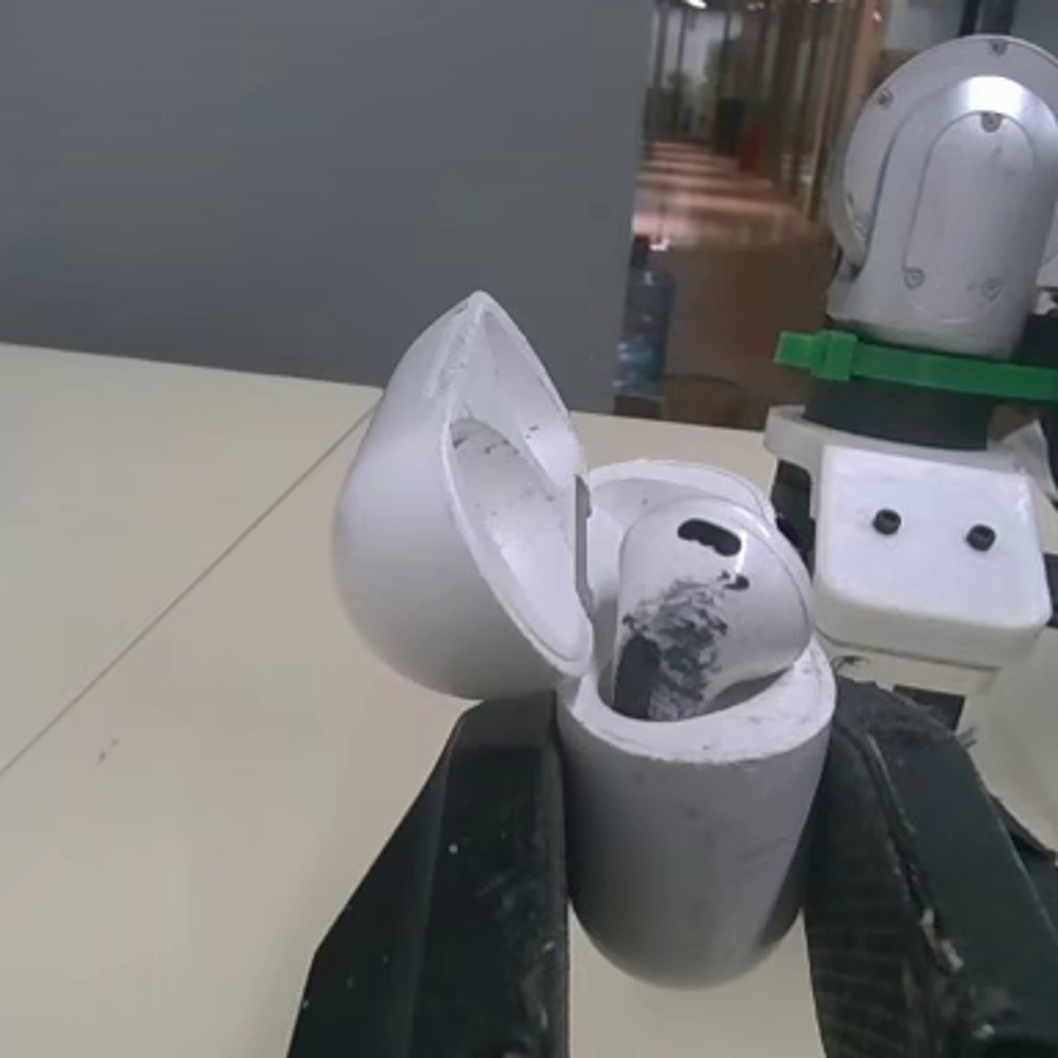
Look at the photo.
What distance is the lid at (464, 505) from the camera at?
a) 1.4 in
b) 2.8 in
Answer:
b) 2.8 in
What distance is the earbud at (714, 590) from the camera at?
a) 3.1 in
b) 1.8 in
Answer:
a) 3.1 in
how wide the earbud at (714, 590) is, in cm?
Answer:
1.4 cm
